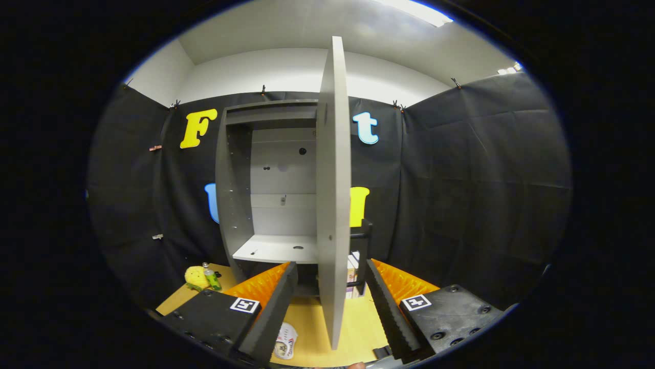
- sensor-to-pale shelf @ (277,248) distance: 23.9 inches
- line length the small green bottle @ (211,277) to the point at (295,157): 31.4 inches
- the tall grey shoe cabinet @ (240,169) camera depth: 25.4 inches
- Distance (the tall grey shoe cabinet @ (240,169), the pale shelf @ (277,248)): 16.2 inches
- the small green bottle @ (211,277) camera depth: 20.6 inches
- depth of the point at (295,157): 31.0 inches
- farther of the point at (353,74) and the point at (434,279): The point at (353,74)
